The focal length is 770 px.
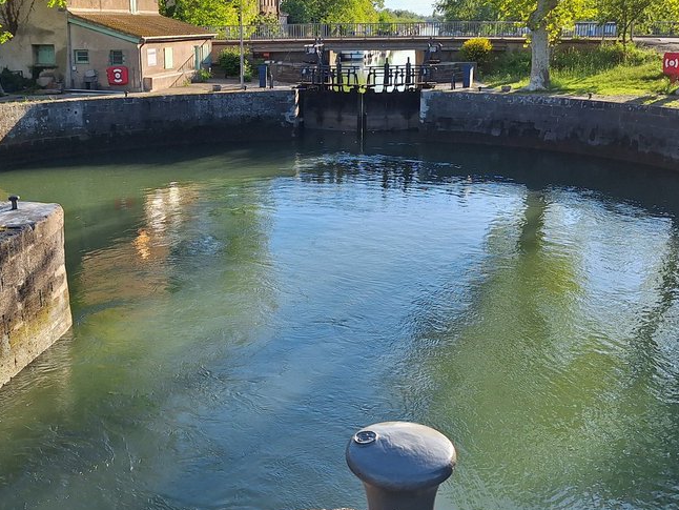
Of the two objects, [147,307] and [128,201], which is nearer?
[147,307]

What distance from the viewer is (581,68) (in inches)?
1293

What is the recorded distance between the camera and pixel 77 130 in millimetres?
25494

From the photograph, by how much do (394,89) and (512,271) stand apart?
1923 centimetres

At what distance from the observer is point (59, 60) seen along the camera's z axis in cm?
2908

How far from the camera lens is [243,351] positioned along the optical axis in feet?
34.6

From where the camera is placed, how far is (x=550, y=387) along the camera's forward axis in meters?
9.94

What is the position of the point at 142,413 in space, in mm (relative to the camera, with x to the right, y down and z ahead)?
(-2259, 1802, 8816)

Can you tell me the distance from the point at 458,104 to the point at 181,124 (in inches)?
411

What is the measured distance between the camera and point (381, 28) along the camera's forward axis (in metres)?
42.0

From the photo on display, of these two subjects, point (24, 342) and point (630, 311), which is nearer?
point (24, 342)

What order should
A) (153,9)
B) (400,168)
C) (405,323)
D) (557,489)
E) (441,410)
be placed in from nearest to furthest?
(557,489), (441,410), (405,323), (400,168), (153,9)

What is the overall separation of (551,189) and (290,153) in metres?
9.44

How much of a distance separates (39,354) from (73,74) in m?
21.7

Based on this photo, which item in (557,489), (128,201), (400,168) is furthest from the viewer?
(400,168)

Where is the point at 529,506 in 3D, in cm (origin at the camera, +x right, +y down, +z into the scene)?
(173, 230, 753)

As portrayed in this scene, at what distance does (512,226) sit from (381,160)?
894cm

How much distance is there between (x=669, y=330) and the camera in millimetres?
11935

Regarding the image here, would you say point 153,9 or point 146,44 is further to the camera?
point 153,9

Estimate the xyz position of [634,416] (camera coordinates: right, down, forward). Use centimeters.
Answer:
(333, 182, 931)

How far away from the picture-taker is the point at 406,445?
3453mm

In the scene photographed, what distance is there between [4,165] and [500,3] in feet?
63.0

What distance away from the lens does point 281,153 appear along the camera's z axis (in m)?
27.3
